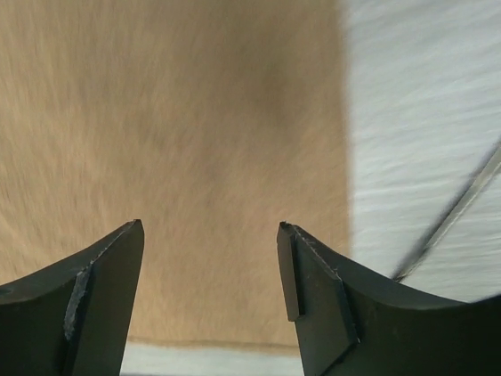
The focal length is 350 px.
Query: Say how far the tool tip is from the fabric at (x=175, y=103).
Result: ~11 centimetres.
